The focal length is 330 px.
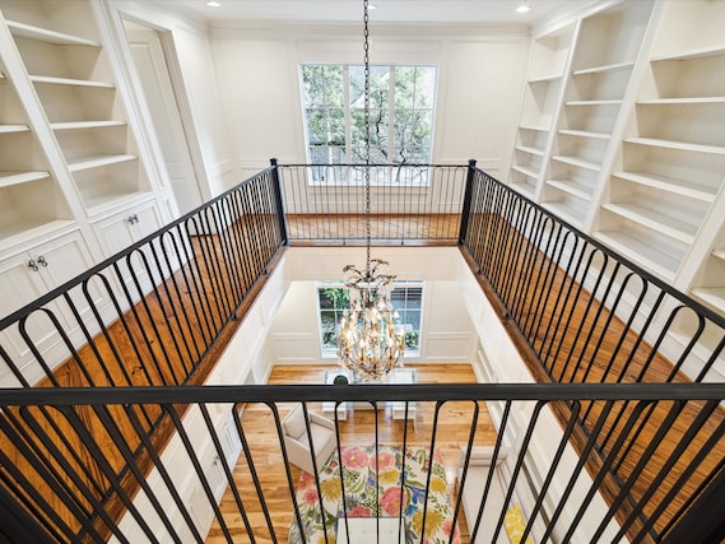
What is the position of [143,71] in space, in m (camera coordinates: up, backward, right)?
(2.34, -3.92, -2.55)

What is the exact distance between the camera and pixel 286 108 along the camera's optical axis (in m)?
4.92

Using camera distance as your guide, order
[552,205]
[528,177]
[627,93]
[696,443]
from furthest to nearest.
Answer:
[528,177], [552,205], [627,93], [696,443]

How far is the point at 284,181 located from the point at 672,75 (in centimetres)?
483

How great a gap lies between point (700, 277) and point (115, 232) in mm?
4618

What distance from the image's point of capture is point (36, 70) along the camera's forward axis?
2.74 metres

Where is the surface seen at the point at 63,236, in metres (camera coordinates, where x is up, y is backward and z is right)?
(0.27, -2.58, -2.27)

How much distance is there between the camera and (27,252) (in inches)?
92.1

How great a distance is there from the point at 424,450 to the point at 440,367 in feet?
6.26

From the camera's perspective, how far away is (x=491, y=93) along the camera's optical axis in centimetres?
472

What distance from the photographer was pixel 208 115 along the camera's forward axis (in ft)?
14.7

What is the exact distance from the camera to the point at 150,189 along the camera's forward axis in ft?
11.3

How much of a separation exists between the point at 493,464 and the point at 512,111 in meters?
5.27

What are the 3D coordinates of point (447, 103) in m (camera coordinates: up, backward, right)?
(2.50, -4.80, 1.28)

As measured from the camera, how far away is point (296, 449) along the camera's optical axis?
14.0ft

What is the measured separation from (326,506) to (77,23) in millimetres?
5448

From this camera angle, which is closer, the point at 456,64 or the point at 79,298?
the point at 79,298

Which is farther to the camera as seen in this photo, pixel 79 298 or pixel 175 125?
pixel 175 125

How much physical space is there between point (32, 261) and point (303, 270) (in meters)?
2.59

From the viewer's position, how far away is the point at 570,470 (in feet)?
5.82

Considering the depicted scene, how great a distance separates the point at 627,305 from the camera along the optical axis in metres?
2.72

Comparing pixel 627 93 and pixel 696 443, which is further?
pixel 627 93

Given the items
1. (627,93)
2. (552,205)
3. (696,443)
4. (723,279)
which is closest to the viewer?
(696,443)
